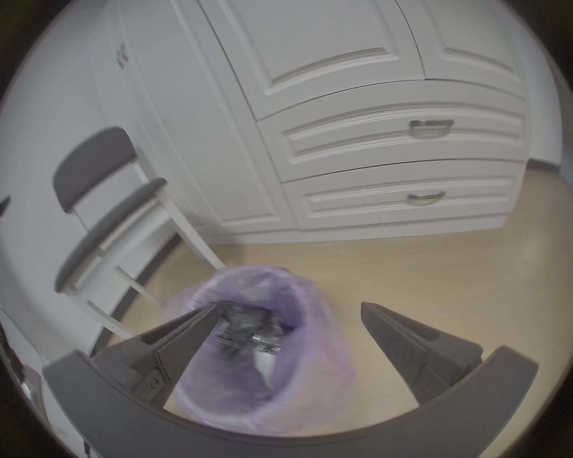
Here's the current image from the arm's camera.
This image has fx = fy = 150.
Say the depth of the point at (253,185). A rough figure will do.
around 48 cm
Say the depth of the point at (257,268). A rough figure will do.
around 23 cm
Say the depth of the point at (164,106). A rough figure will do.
around 34 cm
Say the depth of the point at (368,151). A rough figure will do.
around 31 cm
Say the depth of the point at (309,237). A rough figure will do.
around 57 cm
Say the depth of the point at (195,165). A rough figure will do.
around 48 cm
